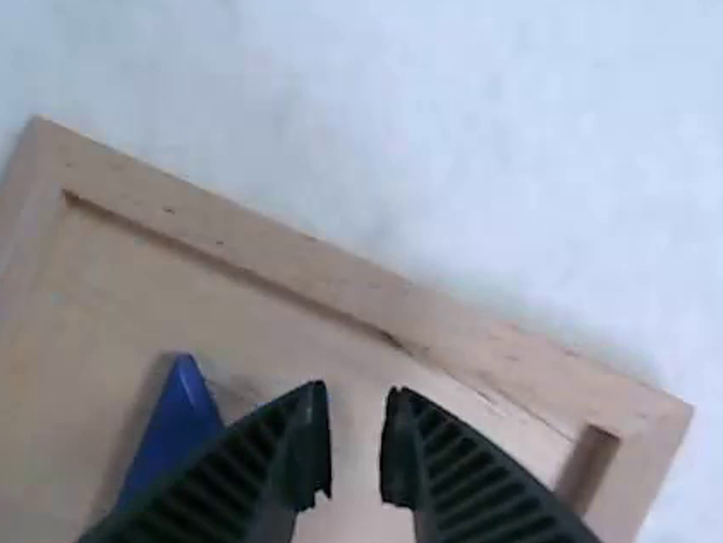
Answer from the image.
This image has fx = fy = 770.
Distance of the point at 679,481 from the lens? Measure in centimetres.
13.7 centimetres
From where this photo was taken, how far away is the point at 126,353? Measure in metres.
0.138 metres
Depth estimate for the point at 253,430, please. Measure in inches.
4.4 inches
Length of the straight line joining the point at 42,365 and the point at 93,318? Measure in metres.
0.013 metres
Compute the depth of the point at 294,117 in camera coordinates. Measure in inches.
5.4 inches
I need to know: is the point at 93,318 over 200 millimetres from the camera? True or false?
false
